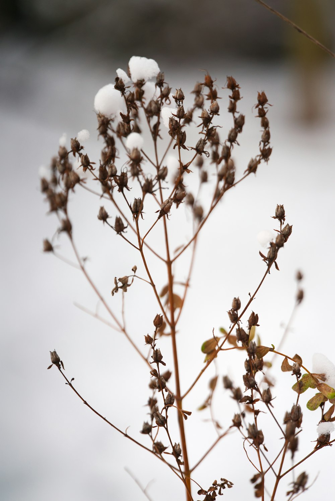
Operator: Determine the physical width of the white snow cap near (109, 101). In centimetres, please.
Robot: 2.0
